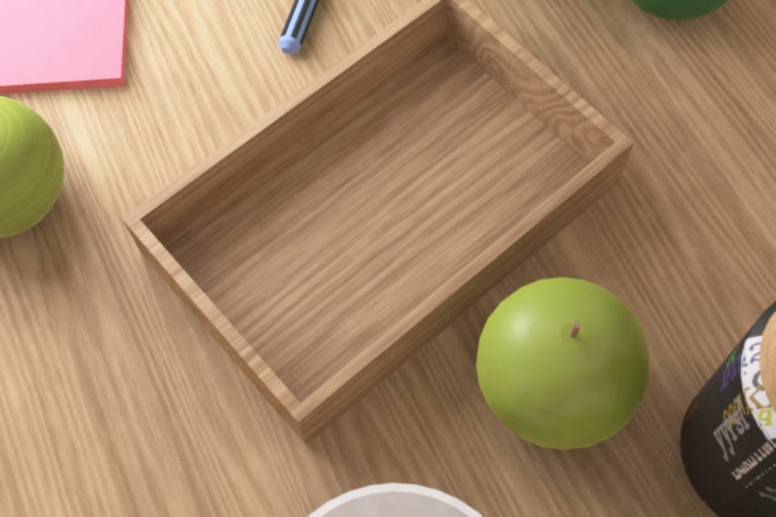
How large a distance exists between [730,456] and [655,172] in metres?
0.155

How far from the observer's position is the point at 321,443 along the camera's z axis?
417 millimetres

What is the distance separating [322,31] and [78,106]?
0.399 feet

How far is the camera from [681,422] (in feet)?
1.371

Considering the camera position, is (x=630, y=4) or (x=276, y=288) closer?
(x=276, y=288)

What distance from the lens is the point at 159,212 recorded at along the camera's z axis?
43.2cm

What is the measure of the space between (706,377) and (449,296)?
4.47 inches

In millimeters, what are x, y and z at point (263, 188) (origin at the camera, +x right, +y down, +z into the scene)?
(-56, -31, 465)

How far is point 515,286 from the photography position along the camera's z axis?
445 millimetres

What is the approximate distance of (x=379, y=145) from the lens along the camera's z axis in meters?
0.473

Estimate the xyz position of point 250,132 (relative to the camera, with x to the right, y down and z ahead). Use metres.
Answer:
(-0.059, -0.054, 0.442)

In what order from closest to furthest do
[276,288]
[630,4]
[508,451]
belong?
[508,451]
[276,288]
[630,4]

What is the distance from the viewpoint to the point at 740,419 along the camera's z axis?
0.336 m

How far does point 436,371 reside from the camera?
0.429m

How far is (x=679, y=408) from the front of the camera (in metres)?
0.420

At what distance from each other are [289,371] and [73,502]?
0.099m

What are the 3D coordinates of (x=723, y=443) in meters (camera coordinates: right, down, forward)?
(0.116, 0.064, 0.356)

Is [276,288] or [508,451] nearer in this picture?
[508,451]

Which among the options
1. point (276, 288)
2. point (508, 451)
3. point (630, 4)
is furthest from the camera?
point (630, 4)

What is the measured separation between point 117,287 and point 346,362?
0.350 ft

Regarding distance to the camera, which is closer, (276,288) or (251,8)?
(276,288)

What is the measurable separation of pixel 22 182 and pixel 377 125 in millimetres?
157

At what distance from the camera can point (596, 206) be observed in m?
0.460
